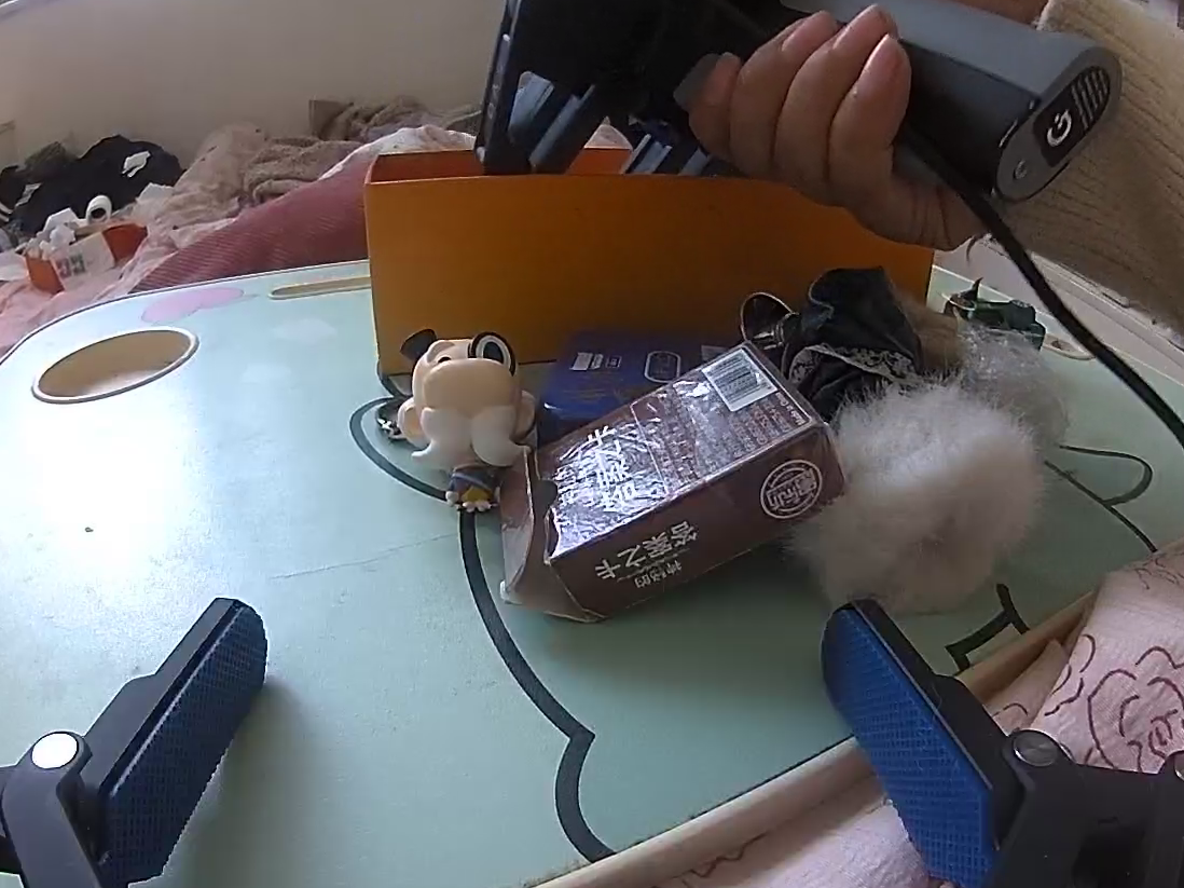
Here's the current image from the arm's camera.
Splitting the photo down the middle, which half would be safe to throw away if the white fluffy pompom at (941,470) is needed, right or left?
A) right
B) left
B) left
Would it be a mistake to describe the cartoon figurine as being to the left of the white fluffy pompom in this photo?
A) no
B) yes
A) no
